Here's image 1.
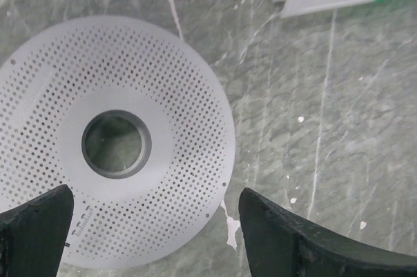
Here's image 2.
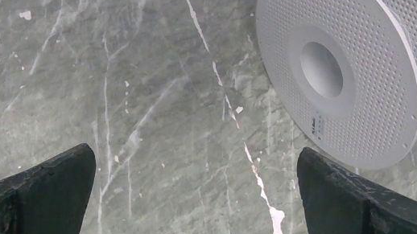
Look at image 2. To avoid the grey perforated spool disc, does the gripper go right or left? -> left
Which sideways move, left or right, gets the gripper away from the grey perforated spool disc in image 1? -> right
